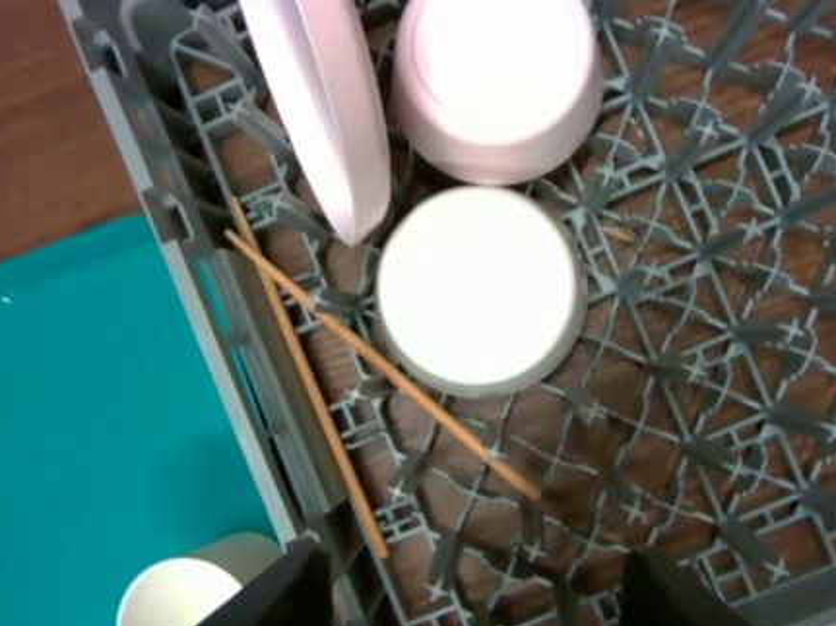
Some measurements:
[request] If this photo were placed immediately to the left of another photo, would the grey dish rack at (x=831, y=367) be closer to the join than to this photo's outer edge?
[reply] Yes
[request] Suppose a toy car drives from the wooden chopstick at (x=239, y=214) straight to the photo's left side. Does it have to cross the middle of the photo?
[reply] No
